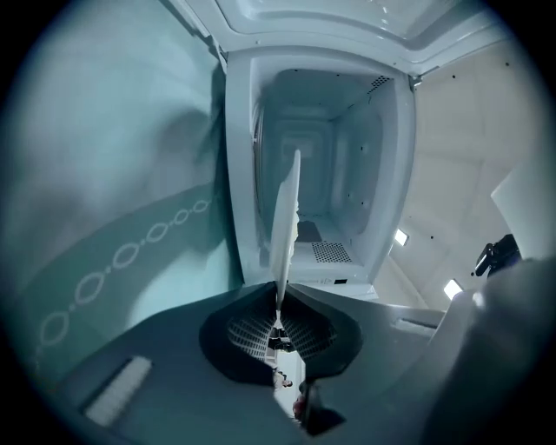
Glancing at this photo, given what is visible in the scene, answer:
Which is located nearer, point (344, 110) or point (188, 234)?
point (188, 234)

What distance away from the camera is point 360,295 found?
187mm

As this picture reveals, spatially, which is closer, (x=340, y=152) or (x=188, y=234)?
(x=188, y=234)

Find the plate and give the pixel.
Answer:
[286, 221]

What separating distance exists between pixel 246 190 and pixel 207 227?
67 millimetres

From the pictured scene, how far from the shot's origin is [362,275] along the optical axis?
0.666 ft

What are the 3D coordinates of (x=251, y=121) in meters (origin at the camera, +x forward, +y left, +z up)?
(0.133, 0.031, 0.118)

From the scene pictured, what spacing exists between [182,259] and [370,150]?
0.321 meters

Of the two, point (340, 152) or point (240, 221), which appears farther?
point (340, 152)

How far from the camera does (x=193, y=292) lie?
11.5 cm

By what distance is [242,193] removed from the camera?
6.57 inches

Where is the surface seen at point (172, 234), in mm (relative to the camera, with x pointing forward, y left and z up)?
(92, 87, -12)

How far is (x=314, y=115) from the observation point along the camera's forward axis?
29.3 centimetres

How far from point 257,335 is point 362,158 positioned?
31.8cm

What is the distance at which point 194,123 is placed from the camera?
9.6 cm

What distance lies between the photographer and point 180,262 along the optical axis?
3.96 inches

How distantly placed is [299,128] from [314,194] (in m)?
0.214

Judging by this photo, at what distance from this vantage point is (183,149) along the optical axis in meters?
0.092
